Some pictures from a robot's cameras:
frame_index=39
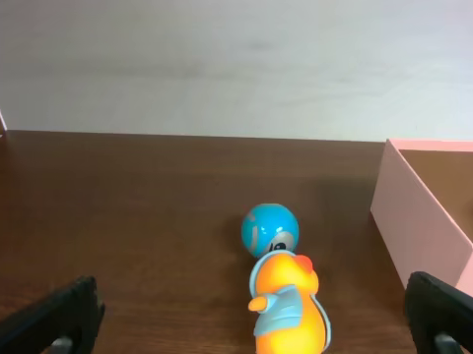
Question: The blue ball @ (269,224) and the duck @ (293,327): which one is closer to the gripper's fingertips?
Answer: duck

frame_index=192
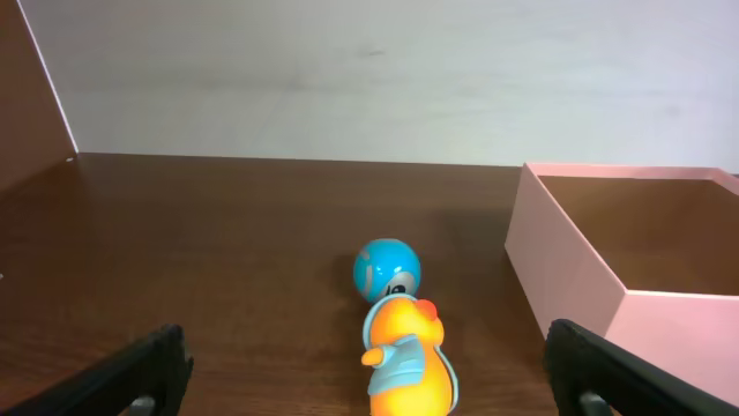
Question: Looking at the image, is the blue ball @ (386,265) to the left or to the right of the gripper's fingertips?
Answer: right

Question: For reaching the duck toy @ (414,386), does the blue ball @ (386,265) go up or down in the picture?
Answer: down

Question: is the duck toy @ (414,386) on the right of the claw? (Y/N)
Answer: Y.

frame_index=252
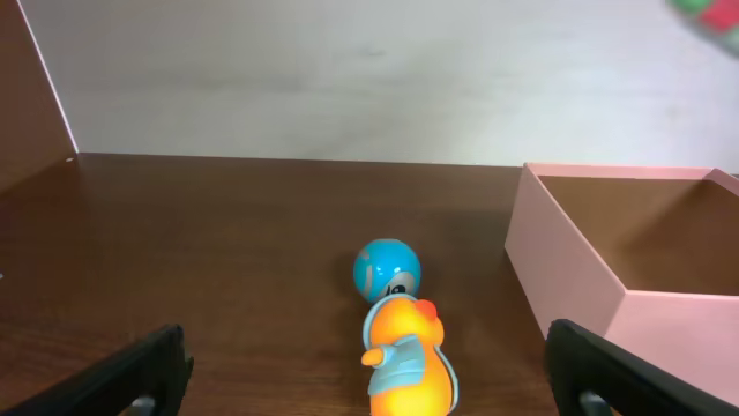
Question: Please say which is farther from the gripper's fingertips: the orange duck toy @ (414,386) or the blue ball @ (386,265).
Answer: blue ball

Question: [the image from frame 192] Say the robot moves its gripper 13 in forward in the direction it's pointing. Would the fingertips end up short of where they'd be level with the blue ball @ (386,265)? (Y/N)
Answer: N.

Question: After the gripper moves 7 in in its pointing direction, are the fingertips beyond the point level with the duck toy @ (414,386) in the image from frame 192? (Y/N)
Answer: Y.

